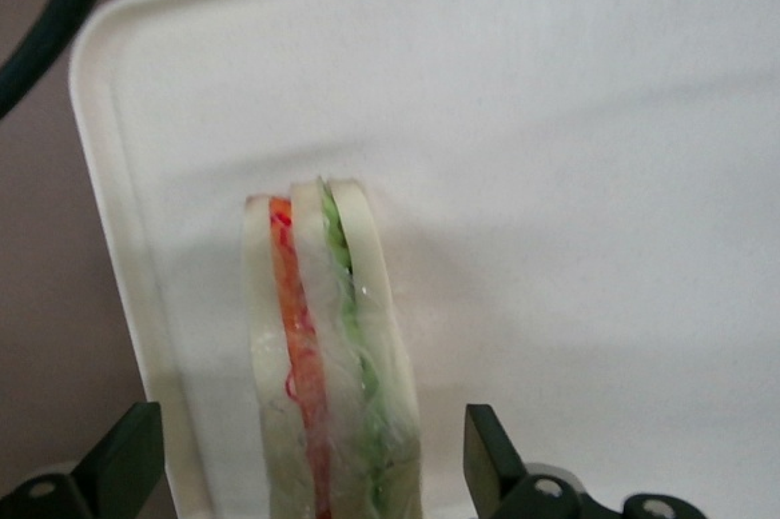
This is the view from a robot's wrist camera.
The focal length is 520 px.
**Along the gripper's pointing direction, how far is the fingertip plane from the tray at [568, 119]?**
About 43 mm.

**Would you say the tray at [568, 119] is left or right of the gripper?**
Should be right.

